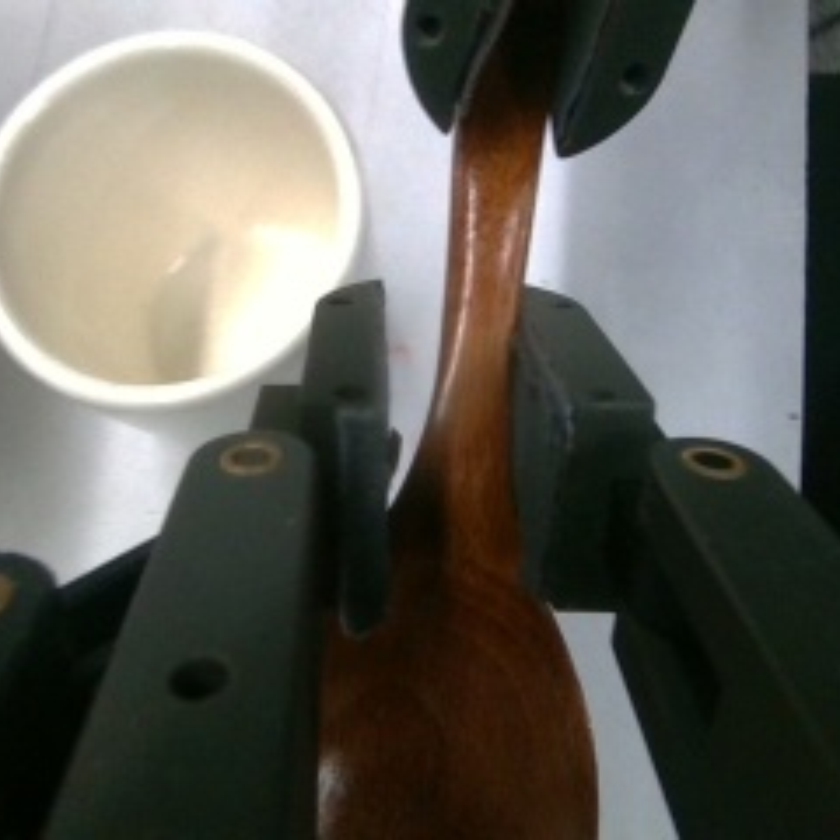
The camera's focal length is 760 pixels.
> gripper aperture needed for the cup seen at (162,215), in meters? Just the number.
0.062
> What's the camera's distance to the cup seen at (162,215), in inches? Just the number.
6.5
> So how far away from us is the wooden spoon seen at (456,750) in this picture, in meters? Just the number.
0.092
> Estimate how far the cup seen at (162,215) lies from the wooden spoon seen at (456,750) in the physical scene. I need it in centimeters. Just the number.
12.6
